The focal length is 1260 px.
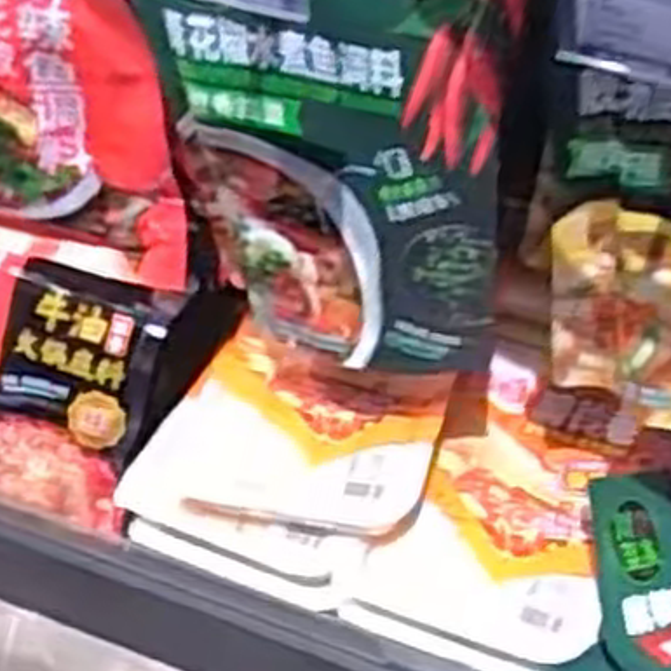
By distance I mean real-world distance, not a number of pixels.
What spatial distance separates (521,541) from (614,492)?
63 mm

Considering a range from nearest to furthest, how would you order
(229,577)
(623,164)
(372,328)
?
1. (623,164)
2. (372,328)
3. (229,577)

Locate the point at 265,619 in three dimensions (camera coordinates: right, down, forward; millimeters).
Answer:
(-45, 180, 789)

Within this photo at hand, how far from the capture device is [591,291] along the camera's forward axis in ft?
2.12

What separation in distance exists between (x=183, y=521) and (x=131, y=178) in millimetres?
211

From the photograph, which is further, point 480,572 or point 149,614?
point 149,614

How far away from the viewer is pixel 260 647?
2.653 ft

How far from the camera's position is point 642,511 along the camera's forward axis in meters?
0.75

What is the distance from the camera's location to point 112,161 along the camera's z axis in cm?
78.8

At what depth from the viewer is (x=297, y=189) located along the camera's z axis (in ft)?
2.16

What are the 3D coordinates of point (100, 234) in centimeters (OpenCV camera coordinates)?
(-14.6, -6.2, 81.2)

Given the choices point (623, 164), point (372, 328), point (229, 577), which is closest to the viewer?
point (623, 164)

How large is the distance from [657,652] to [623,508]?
3.54 inches

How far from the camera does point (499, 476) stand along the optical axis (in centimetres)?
78.3

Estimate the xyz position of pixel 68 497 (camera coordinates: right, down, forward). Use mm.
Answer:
(-173, 106, 828)

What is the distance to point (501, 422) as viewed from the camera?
81.0 cm

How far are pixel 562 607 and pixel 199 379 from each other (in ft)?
0.90

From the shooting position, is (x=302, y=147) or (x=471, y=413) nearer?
(x=302, y=147)

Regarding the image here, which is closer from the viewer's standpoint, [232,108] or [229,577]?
[232,108]

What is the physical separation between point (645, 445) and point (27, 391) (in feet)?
1.30

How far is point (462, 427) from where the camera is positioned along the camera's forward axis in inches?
31.87

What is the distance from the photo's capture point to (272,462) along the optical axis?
29.23 inches

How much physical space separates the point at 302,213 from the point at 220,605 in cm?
28.0
